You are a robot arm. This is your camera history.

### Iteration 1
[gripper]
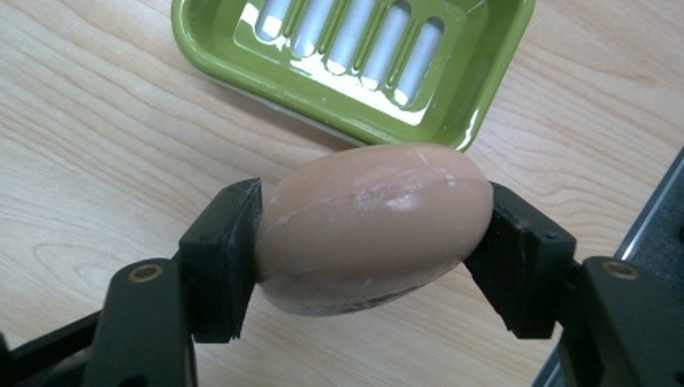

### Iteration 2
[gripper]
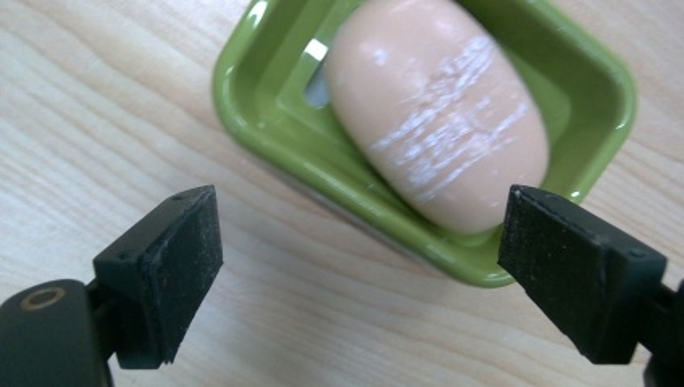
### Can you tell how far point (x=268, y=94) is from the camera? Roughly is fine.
130 mm.

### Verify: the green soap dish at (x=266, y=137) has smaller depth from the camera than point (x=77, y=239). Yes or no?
Yes.

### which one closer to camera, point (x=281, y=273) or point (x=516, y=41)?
Point (x=516, y=41).

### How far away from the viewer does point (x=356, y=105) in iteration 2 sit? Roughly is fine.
114 mm.

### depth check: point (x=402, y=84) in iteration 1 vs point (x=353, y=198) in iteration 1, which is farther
Point (x=402, y=84) in iteration 1.

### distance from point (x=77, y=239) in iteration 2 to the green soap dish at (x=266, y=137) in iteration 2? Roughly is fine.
101 mm.

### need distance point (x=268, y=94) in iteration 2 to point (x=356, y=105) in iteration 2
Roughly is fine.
37 mm.

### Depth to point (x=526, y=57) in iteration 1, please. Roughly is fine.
178 mm.

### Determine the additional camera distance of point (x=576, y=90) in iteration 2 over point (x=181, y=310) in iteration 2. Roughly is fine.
57 mm.

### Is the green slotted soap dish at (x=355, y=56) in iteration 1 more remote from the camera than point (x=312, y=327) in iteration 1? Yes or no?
No.

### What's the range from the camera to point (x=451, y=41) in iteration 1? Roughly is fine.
166 mm.

